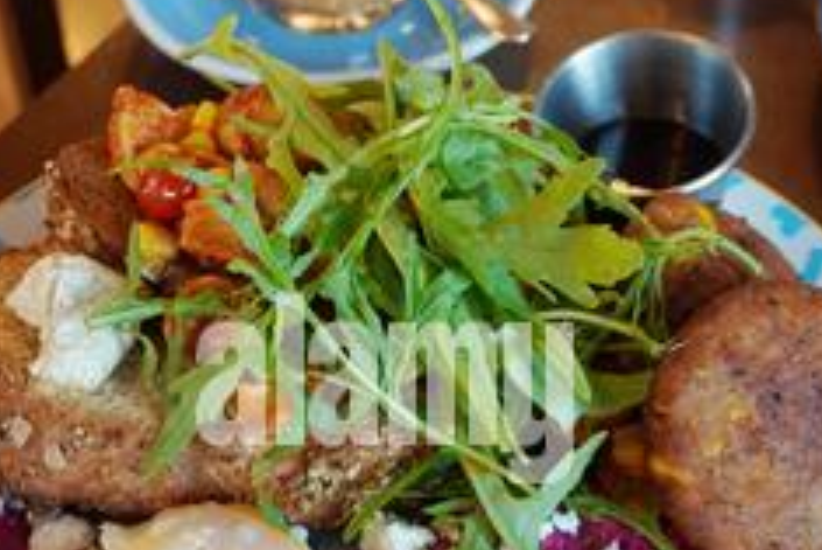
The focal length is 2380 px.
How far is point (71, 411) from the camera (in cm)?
60.1
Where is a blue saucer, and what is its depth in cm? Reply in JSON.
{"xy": [334, 54], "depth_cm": 74.0}
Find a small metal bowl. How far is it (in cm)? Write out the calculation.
Location: (655, 110)
Edge pixels: (543, 85), (753, 131)
Size in pixels = sqrt((753 - 543)^2 + (131 - 85)^2) = 215 px
Actual size: about 6.1 cm
Depth = focal length * actual size / size in pixels = 2380 * 6.1 / 215 = 67.5 cm
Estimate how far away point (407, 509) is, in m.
0.607
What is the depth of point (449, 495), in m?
0.604
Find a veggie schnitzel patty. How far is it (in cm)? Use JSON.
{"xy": [774, 429], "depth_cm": 57.3}
